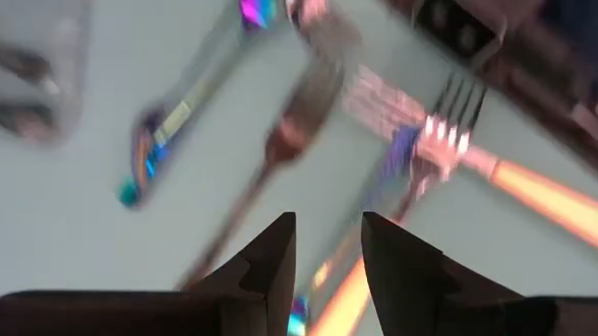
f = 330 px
**Is it the point at (414,283) or the point at (3,116) that's farther from the camera? Reply in plain English.**
The point at (3,116) is deeper.

**How far does the camera sit from the point at (497,288)? Roughly is fine. Reply in plain English.**
The depth is 60 mm.

**Guess how far the point at (348,227) is from the lens. Roughly is fine. Reply in plain English.**
The point at (348,227) sits about 193 mm away.

